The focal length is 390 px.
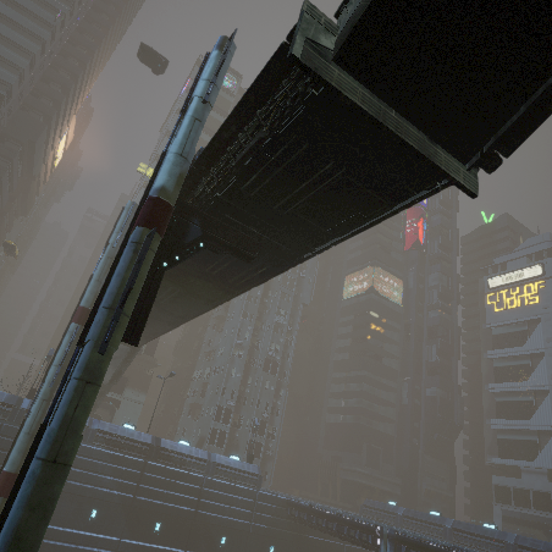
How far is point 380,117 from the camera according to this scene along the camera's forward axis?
844cm

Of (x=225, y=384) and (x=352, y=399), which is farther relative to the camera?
(x=352, y=399)

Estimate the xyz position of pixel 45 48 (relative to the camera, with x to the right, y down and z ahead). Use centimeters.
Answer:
(-3105, -3058, 4971)

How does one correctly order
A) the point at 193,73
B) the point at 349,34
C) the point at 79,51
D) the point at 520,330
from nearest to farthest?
the point at 349,34 < the point at 79,51 < the point at 520,330 < the point at 193,73

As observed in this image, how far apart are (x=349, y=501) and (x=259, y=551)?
1186 inches

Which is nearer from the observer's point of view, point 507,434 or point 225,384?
point 225,384

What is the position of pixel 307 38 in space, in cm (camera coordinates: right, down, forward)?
(57, -468, 782)

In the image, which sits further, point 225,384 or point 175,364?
point 175,364

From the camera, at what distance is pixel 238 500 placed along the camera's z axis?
3745 centimetres

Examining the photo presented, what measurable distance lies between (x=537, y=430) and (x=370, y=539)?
150 ft

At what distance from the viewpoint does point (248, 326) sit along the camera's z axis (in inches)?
2372

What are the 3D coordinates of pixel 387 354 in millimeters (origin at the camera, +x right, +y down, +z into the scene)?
(20889, 15120, 77282)

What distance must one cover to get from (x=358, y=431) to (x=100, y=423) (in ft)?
155

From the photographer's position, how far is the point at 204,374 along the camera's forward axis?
6145 cm

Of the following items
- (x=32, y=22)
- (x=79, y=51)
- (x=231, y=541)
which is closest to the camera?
(x=231, y=541)

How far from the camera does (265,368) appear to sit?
6007 centimetres

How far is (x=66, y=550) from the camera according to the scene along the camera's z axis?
93.8 feet

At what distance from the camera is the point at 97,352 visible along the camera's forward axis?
9073mm

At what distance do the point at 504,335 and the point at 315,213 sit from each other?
74113 millimetres

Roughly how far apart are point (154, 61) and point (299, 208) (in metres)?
37.7

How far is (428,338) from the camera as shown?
3146 inches

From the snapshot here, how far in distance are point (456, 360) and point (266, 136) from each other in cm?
7838

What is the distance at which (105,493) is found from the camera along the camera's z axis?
31147 mm
